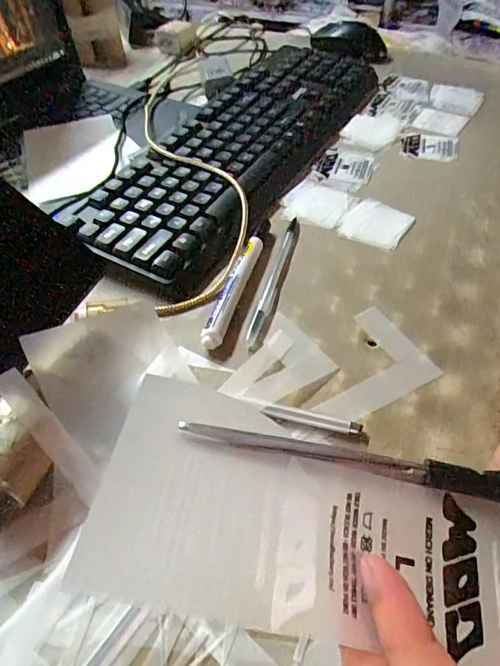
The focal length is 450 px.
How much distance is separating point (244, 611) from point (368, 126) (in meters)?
0.527

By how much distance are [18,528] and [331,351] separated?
21.0 cm

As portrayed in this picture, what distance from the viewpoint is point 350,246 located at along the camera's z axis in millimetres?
379

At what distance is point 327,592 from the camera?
128 millimetres

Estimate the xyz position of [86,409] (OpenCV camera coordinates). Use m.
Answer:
(-0.091, 0.042, 0.247)

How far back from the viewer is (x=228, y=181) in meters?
0.405

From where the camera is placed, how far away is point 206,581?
122 mm

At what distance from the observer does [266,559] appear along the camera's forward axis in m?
0.130

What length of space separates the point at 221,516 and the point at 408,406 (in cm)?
17.5

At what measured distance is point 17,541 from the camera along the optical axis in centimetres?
22.7

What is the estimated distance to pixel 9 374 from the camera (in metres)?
0.234

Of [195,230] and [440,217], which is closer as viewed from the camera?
[195,230]

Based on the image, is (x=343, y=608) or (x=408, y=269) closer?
(x=343, y=608)

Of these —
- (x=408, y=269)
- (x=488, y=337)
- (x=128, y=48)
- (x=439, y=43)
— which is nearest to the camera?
(x=488, y=337)

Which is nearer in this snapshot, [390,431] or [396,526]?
[396,526]

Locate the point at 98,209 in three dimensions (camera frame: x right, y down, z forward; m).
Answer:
(-0.128, -0.105, 0.379)

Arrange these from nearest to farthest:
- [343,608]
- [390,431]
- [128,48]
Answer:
1. [343,608]
2. [390,431]
3. [128,48]

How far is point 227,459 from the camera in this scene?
144mm

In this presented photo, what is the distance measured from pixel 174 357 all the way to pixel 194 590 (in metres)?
0.182

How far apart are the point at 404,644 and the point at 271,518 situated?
0.046 metres

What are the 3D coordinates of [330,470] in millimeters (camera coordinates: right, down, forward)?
(27, 45, 147)

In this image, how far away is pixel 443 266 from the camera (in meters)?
0.355

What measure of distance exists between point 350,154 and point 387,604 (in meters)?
0.450
